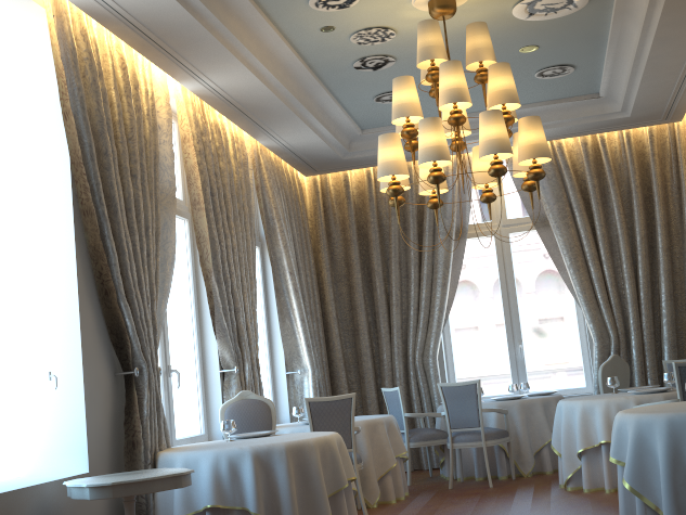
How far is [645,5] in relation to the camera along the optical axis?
27.4ft

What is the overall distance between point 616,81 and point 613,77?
0.17 metres

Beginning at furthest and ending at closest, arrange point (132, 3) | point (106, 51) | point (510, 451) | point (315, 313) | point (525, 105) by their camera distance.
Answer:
point (315, 313) → point (525, 105) → point (510, 451) → point (106, 51) → point (132, 3)

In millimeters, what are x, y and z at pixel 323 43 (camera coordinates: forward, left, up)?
(8883, 181, 1978)

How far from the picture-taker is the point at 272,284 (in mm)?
11979

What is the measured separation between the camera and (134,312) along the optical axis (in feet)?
23.6

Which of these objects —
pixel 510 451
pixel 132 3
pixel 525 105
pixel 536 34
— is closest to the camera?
pixel 132 3

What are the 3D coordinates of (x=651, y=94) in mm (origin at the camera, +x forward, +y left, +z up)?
(10829, -3467, 1826)

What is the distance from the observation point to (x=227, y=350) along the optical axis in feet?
30.9

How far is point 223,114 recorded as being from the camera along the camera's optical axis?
32.4 feet

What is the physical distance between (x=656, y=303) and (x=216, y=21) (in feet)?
23.9

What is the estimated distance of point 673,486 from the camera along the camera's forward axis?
581 cm

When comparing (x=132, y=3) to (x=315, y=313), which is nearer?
(x=132, y=3)

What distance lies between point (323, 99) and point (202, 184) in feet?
6.19

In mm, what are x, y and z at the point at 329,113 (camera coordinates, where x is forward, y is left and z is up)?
(10970, 149, 1648)

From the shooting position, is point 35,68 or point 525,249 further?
point 525,249

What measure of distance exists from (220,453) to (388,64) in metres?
4.54

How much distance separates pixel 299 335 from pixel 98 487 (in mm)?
6051

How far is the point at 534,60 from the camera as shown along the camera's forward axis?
9997mm

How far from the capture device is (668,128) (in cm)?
1236

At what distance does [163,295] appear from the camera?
800 centimetres

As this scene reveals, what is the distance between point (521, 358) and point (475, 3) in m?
5.76

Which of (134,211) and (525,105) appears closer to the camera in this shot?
(134,211)
